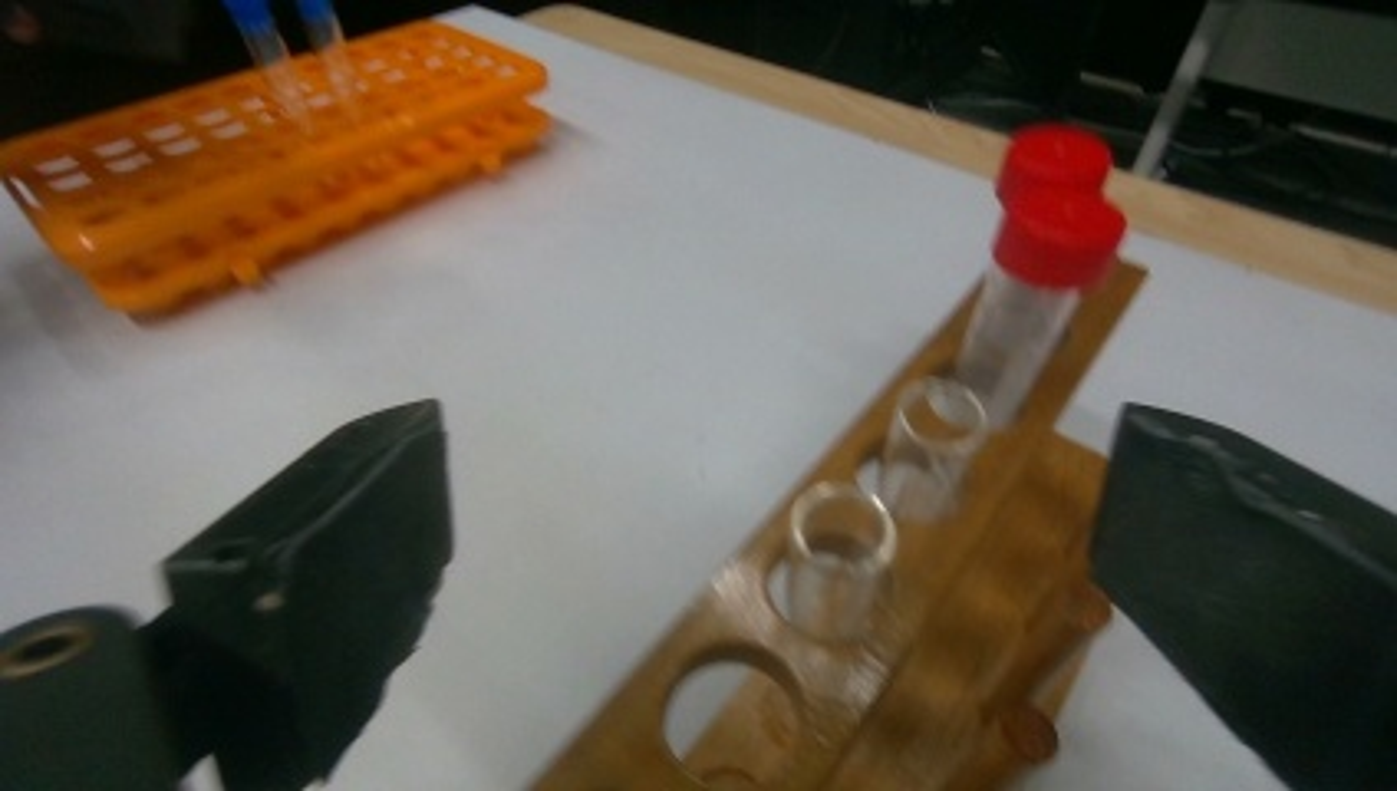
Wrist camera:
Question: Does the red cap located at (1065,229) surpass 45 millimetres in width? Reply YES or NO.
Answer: NO

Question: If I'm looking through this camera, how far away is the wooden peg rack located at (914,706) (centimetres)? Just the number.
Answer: 18.2

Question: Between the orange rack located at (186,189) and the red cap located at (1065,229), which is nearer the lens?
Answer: red cap

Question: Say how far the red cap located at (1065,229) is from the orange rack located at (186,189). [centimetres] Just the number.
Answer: 34.7

